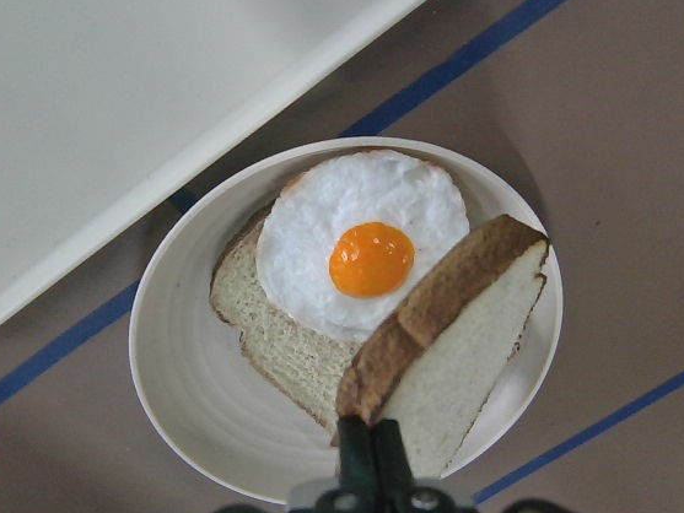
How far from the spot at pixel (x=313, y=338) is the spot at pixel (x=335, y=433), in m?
0.060
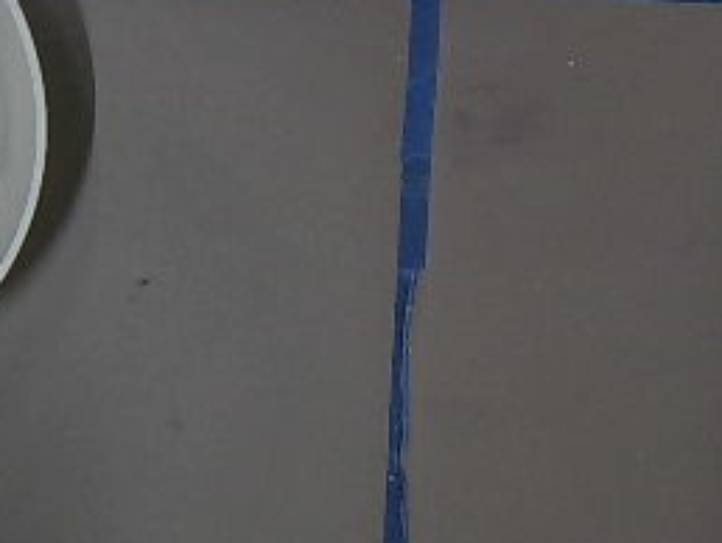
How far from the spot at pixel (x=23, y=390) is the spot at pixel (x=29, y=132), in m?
0.096
